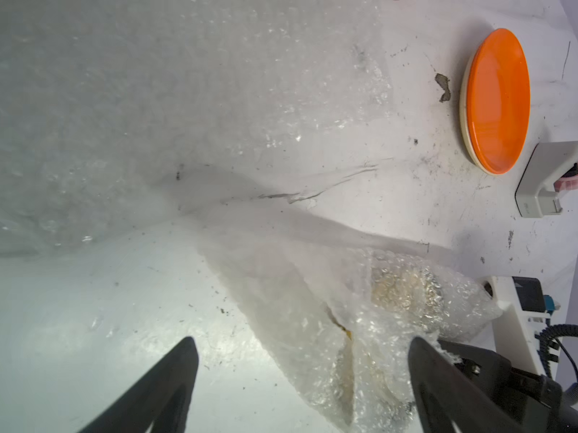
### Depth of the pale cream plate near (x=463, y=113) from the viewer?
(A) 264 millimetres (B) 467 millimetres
A

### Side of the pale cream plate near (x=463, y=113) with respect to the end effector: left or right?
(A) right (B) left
A

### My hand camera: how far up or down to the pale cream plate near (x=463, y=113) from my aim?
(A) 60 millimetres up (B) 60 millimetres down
A

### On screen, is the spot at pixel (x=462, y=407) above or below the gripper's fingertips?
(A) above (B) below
B

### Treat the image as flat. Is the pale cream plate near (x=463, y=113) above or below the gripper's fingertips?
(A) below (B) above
B

